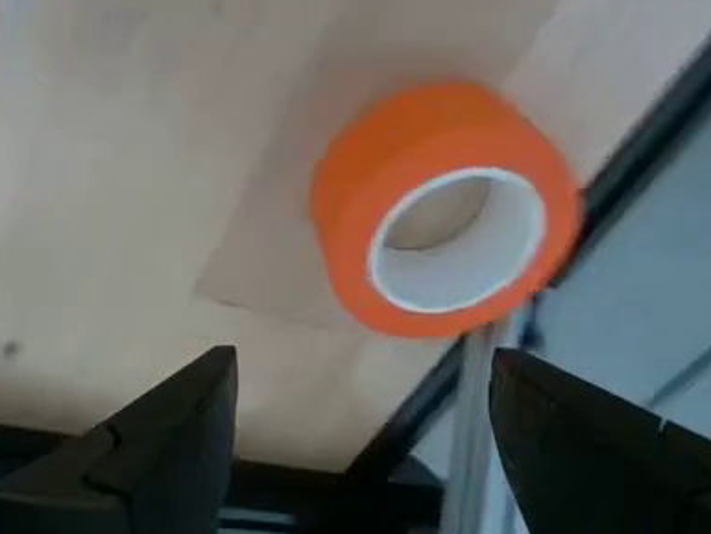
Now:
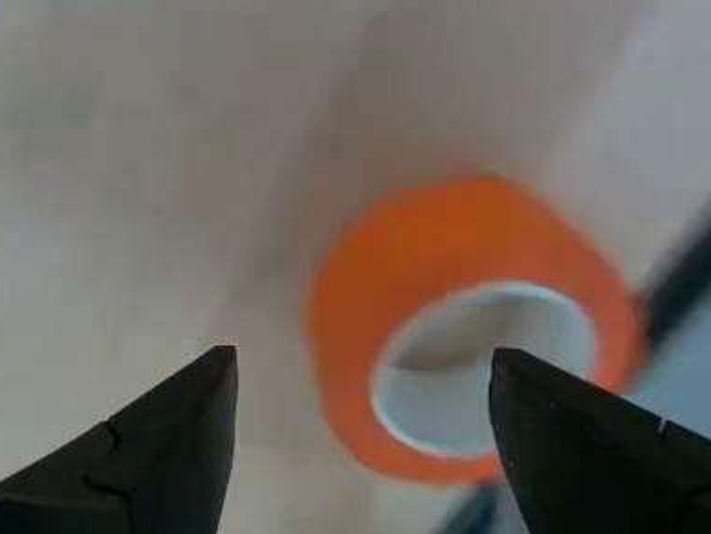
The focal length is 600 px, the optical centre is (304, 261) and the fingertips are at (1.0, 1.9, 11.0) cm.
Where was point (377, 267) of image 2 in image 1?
[369, 162]
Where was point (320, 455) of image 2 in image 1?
[315, 324]
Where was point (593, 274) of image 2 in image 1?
[548, 162]
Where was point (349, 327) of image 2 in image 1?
[346, 211]
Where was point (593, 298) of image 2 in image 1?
[546, 183]
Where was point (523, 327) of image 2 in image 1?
[489, 206]
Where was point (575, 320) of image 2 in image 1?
[531, 201]
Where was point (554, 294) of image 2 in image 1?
[515, 178]
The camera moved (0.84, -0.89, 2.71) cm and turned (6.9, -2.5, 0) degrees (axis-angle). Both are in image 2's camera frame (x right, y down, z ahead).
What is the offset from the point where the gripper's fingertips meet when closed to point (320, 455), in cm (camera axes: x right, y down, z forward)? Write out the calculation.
Same point in image 1: (315, 324)
Lens distortion: small
With the camera's turn undone = (315, 324) rotated by (-6.9, 2.5, 0) degrees = (342, 399)
Disparity in y = 399 - 455 = -56 px
Pixels from centre = 399 - 261 = 138 px
Depth = (focal length * move down - pixels from centre * move ahead) / disparity = (600 * (-0.89) - 138 * 2.71) / (-56) = (-534 - 373.98) / (-56) = -907.98 / (-56) = 16.2 cm
Right of the camera = (x - centre x) * depth / focal length = (320 - 304) * 16.2 / 600 = 0.4 cm
Down from the camera = (y - centre y) * depth / focal length = (455 - 261) * 16.2 / 600 = 5.2 cm
From the fingertips = (right, down, depth) - fingertips = (0.4, 5.2, 16.2) - (1.0, 1.9, 11.0) = (-0.6, 3.3, 5.2) cm
Would closing now pinch that exact spot? no
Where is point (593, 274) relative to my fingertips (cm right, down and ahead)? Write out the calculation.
Same point in image 1: (548, 162)
Lens distortion: small
With the camera's turn undone = (548, 162) rotated by (-6.9, 2.5, 0) degrees = (576, 234)
Disparity in y = 234 - 274 = -40 px
Pixels from centre = 234 - 261 = -27 px
Depth = (focal length * move down - pixels from centre * move ahead) / disparity = (600 * (-0.89) - (-27) * 2.71) / (-40) = (-534 - (-73.17)) / (-40) = -460.83 / (-40) = 11.5 cm
Right of the camera = (x - centre x) * depth / focal length = (593 - 304) * 11.5 / 600 = 5.5 cm
Down from the camera = (y - centre y) * depth / focal length = (274 - 261) * 11.5 / 600 = 0.2 cm
From the fingertips = (right, down, depth) - fingertips = (5.5, 0.2, 11.5) - (1.0, 1.9, 11.0) = (4.5, -1.7, 0.5) cm
Would closing now pinch that exact spot? maybe
